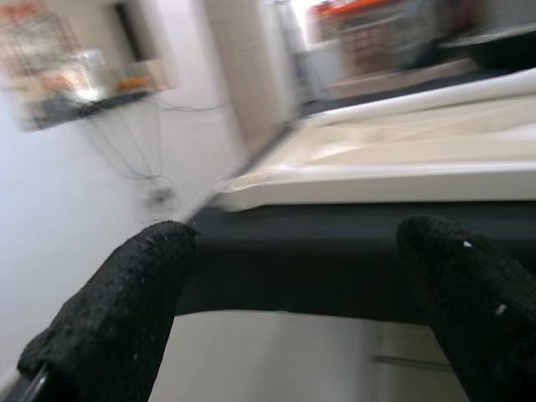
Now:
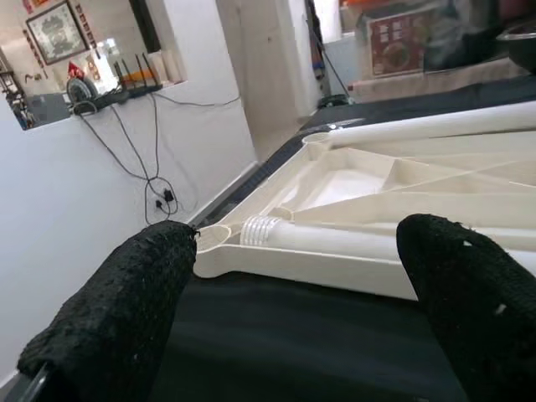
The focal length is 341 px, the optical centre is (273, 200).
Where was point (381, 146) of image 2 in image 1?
[363, 120]
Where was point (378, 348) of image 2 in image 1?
[369, 214]
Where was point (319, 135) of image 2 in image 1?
[316, 116]
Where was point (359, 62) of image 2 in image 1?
[339, 66]
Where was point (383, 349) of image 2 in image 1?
[372, 214]
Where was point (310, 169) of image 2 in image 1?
[312, 137]
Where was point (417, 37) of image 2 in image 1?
[387, 45]
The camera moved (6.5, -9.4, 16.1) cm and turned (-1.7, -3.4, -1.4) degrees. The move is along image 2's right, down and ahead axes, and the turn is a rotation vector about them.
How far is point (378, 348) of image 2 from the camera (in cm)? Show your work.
In image 1: (369, 214)
Lens distortion: small
With the camera's turn undone = (369, 214) rotated by (1.7, 3.4, 1.4) degrees = (391, 207)
Shift in y = 207 − 348 = -141 px
Pixels from centre = 207 − 200 = 7 px
Depth = (focal length × move down − pixels from centre × move ahead) / shift = (341 × (-9.4) − 7 × 16.1) / (-141) = (-3205.4 − 112.7) / (-141) = -3318.1 / (-141) = 23.5 cm
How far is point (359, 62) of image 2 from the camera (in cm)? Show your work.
In image 1: (339, 66)
Lens distortion: small
With the camera's turn undone = (339, 66) rotated by (1.7, 3.4, 1.4) degrees = (365, 54)
Shift in y = 54 − 62 = -8 px, too small to triangulate
Depth by eye ≈ 119.5 cm
